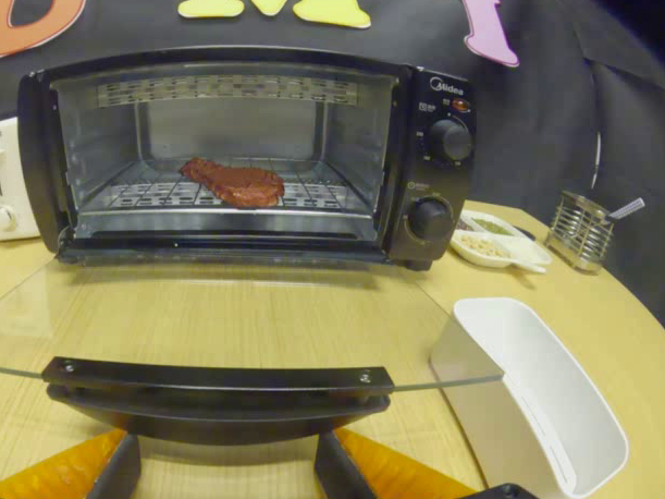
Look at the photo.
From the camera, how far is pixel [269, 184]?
Approx. 28.3 cm
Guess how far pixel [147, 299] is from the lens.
Approx. 22.1 cm
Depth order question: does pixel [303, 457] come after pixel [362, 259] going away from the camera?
No
